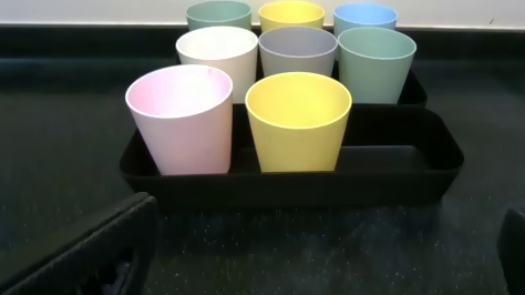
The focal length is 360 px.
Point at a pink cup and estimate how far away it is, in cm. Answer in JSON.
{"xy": [178, 98], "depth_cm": 29.2}
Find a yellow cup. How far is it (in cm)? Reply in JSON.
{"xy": [299, 101], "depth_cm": 29.0}
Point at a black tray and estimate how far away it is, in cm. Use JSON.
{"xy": [400, 161], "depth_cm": 33.7}
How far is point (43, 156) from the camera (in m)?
0.33
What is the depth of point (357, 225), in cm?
27.5
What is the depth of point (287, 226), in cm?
27.3
